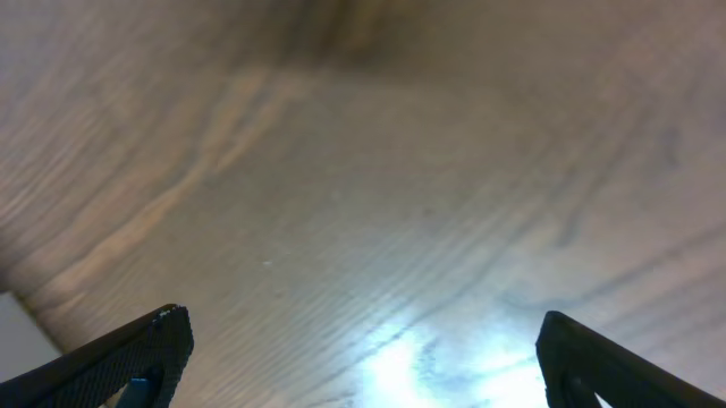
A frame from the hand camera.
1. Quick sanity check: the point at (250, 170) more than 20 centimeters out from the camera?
yes
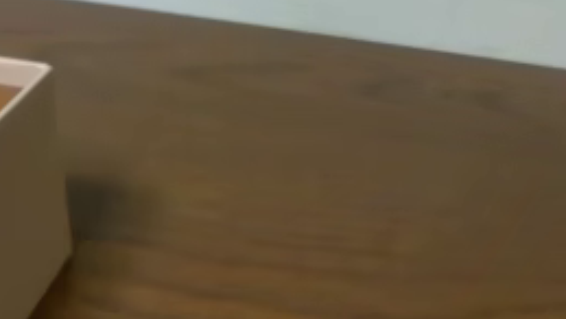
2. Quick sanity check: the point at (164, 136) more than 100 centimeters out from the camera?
no
